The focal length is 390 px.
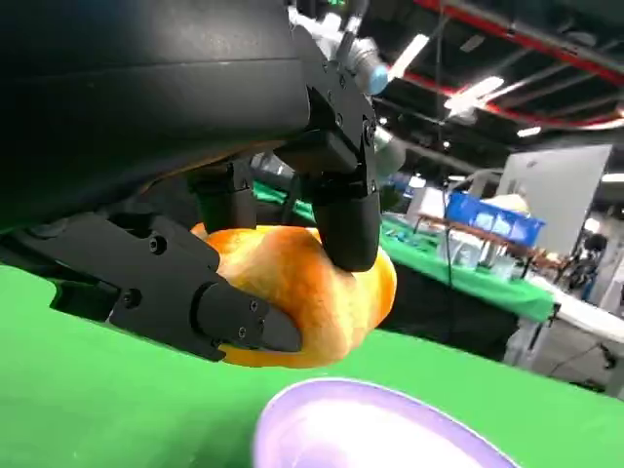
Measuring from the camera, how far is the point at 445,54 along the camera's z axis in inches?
213.06

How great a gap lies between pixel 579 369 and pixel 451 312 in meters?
2.481

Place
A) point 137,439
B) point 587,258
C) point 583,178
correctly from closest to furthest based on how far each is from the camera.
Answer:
point 137,439 → point 583,178 → point 587,258

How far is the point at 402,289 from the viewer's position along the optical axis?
88.8cm

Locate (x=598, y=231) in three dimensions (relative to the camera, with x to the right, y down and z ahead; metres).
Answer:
(3.586, -0.050, 4.850)

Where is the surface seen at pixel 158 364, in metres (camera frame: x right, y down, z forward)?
(-0.119, 0.097, 0.286)

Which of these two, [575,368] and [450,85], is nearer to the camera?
[575,368]

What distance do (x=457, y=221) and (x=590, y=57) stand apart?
4.258 meters

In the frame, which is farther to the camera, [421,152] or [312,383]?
[421,152]

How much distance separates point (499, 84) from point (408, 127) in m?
1.372

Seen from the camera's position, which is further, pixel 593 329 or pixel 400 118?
pixel 400 118

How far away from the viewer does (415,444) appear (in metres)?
0.284

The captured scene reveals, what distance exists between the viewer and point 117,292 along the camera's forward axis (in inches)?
3.29

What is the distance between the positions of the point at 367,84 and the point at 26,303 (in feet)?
5.282

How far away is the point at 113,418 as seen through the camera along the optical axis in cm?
21.9

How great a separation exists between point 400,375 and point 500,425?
0.345 feet

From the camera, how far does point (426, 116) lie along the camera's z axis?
5.842m

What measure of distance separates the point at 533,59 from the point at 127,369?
19.016 feet

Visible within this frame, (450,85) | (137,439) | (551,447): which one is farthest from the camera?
(450,85)

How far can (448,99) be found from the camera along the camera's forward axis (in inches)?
223.31

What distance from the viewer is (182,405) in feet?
0.821

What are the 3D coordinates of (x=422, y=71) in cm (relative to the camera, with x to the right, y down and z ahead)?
(156.7, -244.9, 568.9)

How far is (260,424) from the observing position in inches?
8.40
